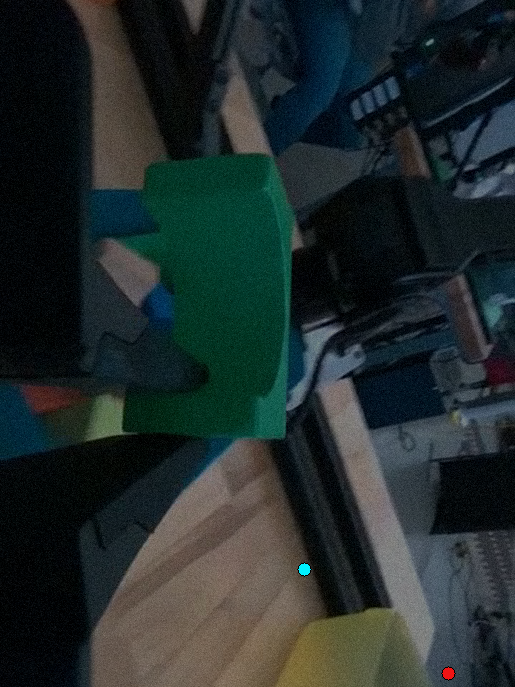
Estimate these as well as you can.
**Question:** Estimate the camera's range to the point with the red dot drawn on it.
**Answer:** By my estimate, the point with the red dot drawn on it is 260.8 centimetres from the camera.

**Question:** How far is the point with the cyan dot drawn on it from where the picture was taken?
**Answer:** In this image, the depth of the point with the cyan dot drawn on it is roughly 34.6 centimetres.

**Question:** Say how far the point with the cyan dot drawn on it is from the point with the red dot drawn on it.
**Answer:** As the crow flies, the point with the cyan dot drawn on it to the point with the red dot drawn on it is 305.6 centimetres.

